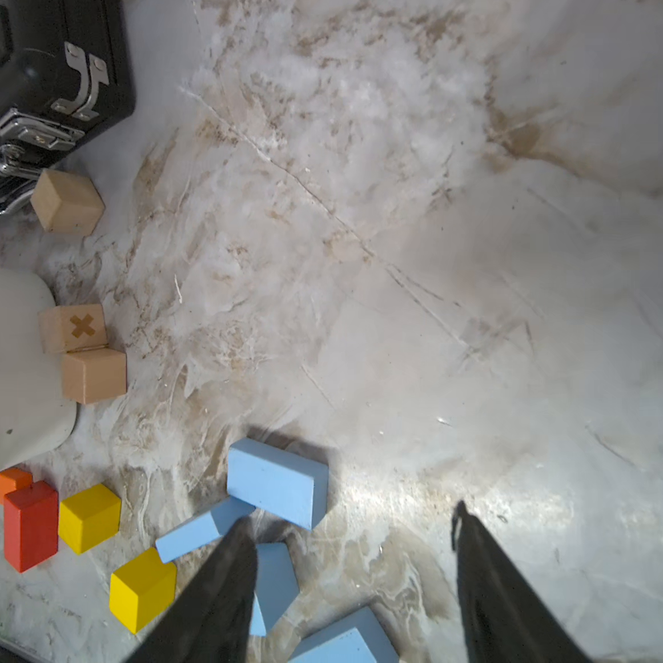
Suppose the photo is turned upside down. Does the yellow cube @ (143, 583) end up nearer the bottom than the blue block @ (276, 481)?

no

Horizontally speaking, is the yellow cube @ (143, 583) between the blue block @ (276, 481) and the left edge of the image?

yes

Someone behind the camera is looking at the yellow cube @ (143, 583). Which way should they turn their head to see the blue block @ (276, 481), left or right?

right

